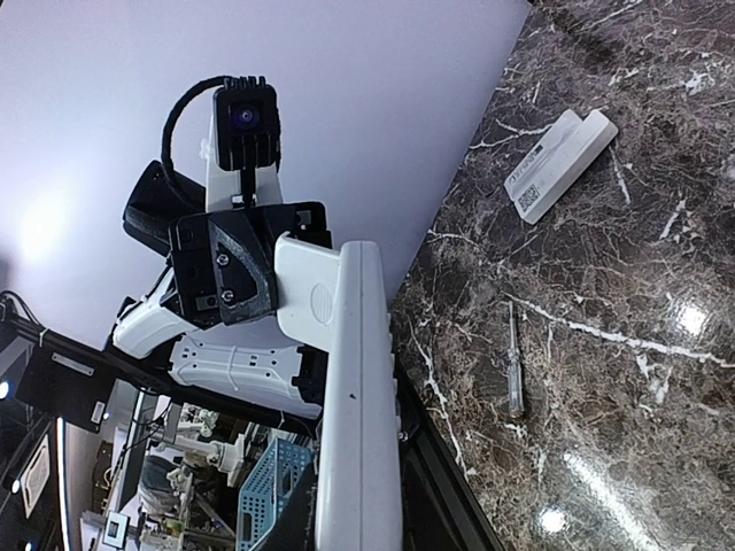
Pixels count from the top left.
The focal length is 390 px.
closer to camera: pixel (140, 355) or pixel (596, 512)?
pixel (596, 512)
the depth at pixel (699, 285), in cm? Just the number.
21.1
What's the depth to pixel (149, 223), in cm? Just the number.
27.4
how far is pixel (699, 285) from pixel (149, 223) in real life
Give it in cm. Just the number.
41.8
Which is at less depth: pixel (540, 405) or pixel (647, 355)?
pixel (647, 355)
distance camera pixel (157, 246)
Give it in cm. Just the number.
30.8
